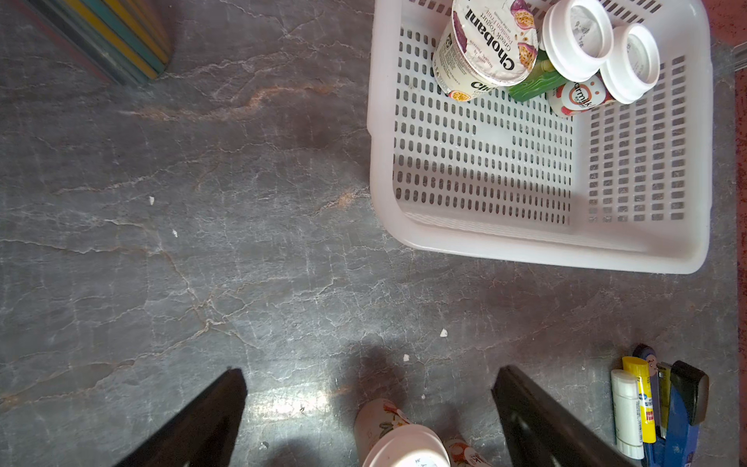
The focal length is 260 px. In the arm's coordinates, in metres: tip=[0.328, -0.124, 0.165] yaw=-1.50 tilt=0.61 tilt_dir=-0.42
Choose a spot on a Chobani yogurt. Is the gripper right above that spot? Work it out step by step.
Chobani yogurt: pixel (486, 51)
Where the gripper would land: (317, 300)
Offset right in the picture ≈ 0.139 m
Offset up in the picture ≈ 0.209 m
Picture right, in the arm's axes = (cos(yaw), sin(yaw)) = (cos(-1.50), sin(-1.50)) = (0.071, -0.997)
Picture up, in the arm's axes = (-sin(yaw), cos(yaw)) = (0.997, 0.071)
Move = offset right · picture right + offset up · picture up = 0.139 · (0.071, -0.997) + 0.209 · (0.997, 0.071) = (0.218, -0.124) m
Target = tip + move = (0.328, -0.124) + (0.218, -0.124) = (0.546, -0.248) m
Length of the move = √(0.218² + (-0.124)²) = 0.251 m
Lined up (within 0.02 m)? 0.251 ≥ 0.02, so no
